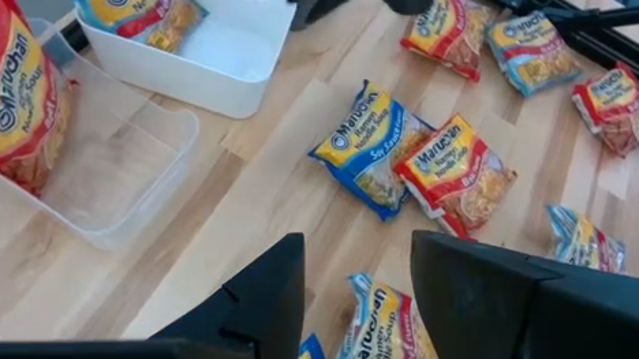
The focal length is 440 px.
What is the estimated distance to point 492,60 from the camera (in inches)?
25.97

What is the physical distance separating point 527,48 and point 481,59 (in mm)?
64

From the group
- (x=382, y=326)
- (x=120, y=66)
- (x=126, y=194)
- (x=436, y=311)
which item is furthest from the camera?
(x=120, y=66)

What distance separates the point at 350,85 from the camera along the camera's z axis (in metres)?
0.568

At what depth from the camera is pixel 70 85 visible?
446 millimetres

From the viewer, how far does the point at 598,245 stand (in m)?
0.497

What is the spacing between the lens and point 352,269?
45.9 cm

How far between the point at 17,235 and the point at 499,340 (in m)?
0.442

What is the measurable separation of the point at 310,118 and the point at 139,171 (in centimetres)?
20.1

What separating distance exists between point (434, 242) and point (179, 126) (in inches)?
16.94

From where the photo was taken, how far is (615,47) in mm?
724

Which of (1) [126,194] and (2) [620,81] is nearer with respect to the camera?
(1) [126,194]

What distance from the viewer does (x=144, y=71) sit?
18.38 inches

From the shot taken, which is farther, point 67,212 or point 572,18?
point 572,18

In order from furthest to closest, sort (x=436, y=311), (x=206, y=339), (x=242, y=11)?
(x=242, y=11), (x=436, y=311), (x=206, y=339)

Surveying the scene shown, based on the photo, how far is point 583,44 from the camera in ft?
2.333

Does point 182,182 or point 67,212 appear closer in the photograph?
point 67,212

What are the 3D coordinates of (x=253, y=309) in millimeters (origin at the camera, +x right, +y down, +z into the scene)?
(-10, 20, 67)

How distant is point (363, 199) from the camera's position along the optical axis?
486 mm

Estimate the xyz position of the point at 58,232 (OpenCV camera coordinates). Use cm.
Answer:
(-24.0, 4.9, 40.1)

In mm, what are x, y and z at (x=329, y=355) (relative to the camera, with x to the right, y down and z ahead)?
(9, 165, 415)

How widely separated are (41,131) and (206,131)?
0.160m

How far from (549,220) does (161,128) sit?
0.477 m
